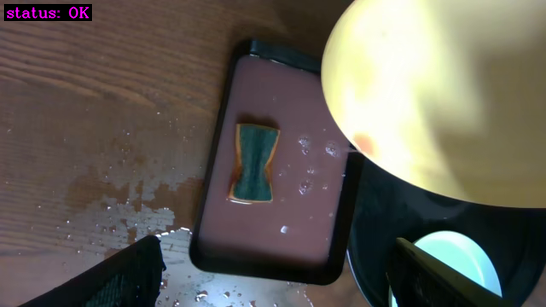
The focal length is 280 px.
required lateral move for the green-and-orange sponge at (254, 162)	left
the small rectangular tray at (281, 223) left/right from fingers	right 0.9 cm
